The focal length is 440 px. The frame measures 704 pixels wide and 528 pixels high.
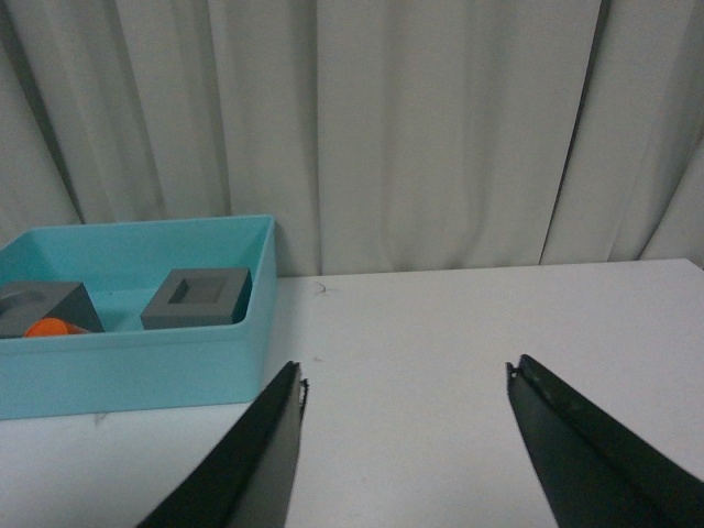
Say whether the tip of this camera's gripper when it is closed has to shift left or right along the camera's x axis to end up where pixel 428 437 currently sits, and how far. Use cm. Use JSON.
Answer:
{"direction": "right", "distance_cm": 6.1}

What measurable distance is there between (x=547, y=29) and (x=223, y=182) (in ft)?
1.344

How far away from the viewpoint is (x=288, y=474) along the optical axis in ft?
0.292

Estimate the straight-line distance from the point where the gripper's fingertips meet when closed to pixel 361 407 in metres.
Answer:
0.345

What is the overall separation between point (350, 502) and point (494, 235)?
0.407 m

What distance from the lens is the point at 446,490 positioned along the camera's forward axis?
353 millimetres

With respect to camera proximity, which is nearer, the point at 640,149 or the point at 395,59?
the point at 395,59

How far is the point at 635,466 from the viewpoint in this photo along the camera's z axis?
0.214 feet

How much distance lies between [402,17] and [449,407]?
405mm

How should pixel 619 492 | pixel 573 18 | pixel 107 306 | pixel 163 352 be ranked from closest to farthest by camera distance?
pixel 619 492 < pixel 163 352 < pixel 573 18 < pixel 107 306

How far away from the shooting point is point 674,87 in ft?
1.668

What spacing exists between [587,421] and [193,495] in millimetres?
65

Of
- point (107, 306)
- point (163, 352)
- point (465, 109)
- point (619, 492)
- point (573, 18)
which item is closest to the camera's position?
point (619, 492)

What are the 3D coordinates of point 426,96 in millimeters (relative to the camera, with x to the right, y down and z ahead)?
(85, -201, 507)

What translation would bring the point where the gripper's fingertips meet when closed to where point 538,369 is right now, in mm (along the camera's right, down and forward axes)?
(31, -2, -10)

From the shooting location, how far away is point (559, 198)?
1.914 feet

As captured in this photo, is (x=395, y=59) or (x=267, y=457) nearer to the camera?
(x=267, y=457)

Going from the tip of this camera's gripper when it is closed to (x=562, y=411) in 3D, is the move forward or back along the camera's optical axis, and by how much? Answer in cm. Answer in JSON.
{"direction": "back", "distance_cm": 2.2}

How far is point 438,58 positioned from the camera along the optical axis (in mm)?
486

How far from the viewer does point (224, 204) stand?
57.4 cm

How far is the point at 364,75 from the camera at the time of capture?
47.7 centimetres

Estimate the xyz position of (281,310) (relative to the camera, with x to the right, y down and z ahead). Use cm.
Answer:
(-9.2, 5.3, 56.2)

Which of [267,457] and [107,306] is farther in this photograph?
[107,306]

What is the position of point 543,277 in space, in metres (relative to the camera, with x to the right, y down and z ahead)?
(0.270, 0.012, 0.619)

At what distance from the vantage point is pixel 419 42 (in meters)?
0.475

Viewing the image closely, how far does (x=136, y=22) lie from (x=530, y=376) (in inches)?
20.17

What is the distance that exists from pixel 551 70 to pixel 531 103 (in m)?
0.038
